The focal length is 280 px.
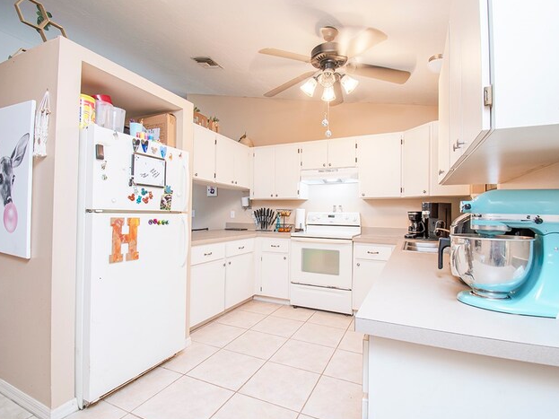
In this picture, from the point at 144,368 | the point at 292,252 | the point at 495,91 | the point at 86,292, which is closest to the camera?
the point at 495,91

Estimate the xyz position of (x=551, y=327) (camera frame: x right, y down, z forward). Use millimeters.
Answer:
(671, 291, 696)

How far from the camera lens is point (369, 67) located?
83.4 inches

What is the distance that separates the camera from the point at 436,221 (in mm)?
2844

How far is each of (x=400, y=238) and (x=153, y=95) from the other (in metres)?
2.66

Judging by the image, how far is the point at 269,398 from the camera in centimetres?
169

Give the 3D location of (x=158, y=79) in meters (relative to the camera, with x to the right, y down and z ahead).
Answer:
(-1.69, -1.81, 3.89)

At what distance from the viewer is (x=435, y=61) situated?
190 centimetres

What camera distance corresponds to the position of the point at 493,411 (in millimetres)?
680

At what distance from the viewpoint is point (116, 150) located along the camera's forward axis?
1.64 metres

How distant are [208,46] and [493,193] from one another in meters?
2.78

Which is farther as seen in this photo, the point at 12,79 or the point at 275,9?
the point at 275,9

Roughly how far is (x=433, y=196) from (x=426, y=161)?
381mm

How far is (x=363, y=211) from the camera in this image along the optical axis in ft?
11.6

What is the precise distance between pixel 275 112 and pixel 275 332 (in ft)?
9.57

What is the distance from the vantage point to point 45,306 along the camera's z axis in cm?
148

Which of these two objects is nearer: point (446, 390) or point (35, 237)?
point (446, 390)

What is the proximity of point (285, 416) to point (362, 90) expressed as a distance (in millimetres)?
3114

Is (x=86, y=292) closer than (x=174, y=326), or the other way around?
(x=86, y=292)

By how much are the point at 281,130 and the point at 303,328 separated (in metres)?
2.64

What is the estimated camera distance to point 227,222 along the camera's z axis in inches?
168

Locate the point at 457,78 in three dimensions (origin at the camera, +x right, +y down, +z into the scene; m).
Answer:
(0.71, -0.52, 1.13)

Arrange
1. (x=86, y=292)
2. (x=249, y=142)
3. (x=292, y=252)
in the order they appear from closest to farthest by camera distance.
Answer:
(x=86, y=292)
(x=292, y=252)
(x=249, y=142)
